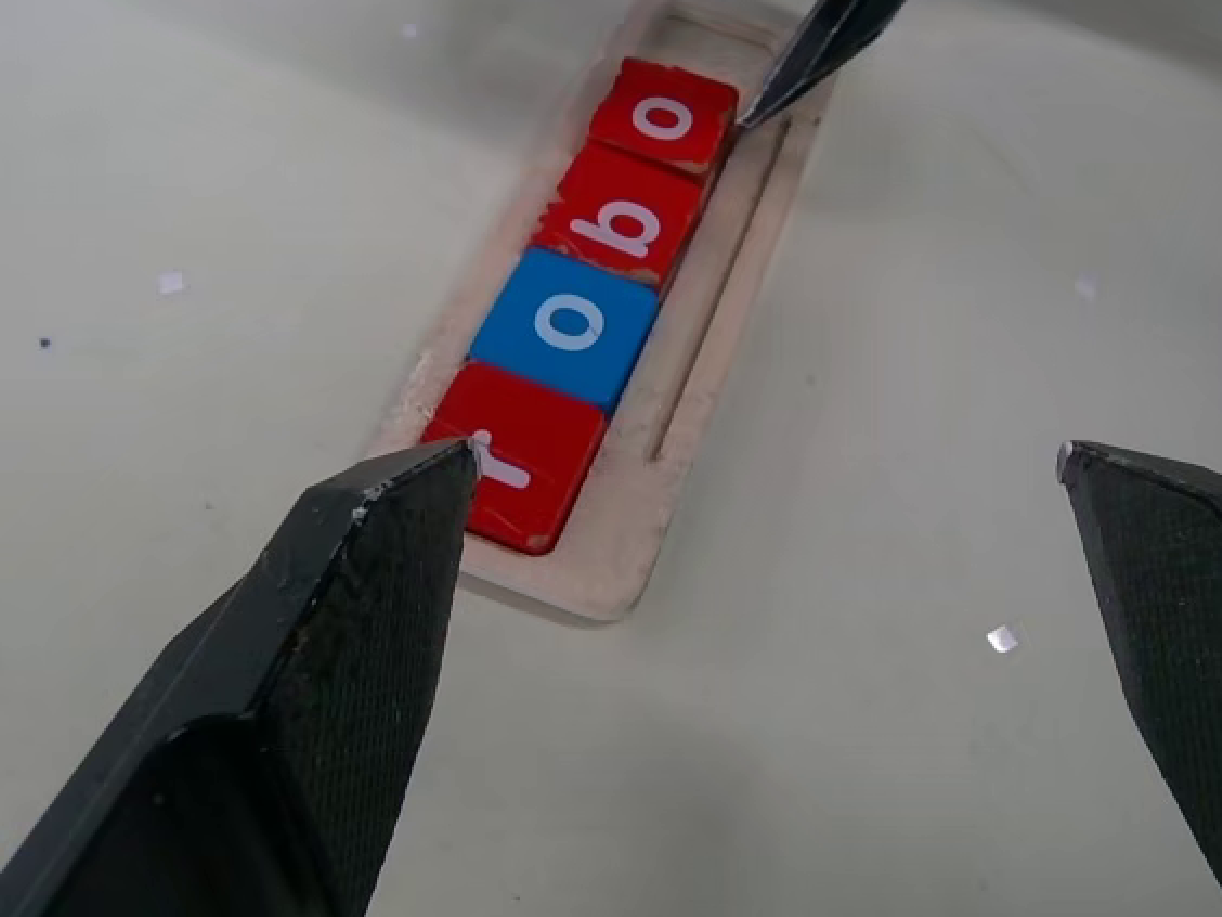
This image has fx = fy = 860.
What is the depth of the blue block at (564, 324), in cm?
18.1
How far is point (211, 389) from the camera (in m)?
0.173
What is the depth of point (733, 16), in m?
0.237
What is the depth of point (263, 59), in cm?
21.3
